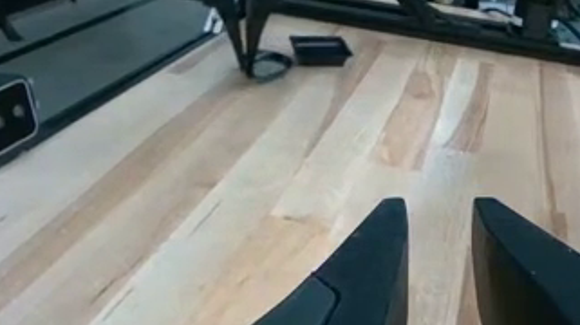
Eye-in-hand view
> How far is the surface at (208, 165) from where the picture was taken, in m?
roughly 0.447 m
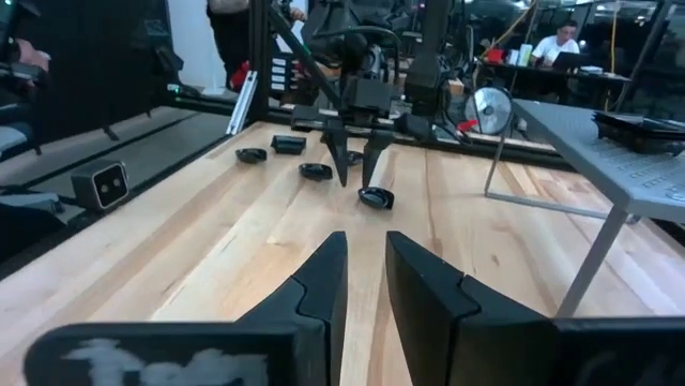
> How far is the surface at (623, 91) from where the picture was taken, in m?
roughly 3.210 m
